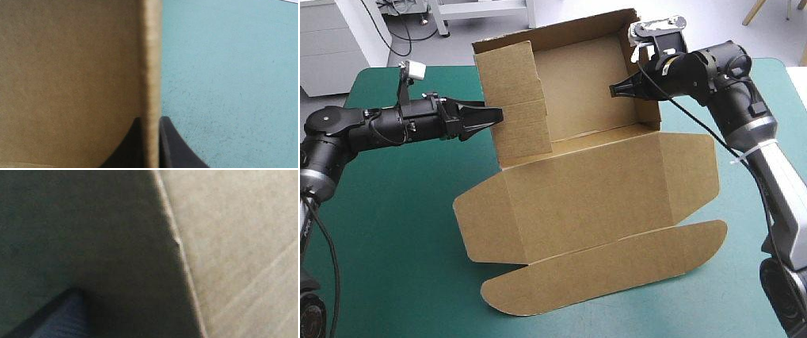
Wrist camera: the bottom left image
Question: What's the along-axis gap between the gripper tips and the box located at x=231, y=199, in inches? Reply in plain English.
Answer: The fingertips would come level with the box located at x=231, y=199 after a forward move of 0.5 in.

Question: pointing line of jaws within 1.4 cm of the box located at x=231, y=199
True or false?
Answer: False.

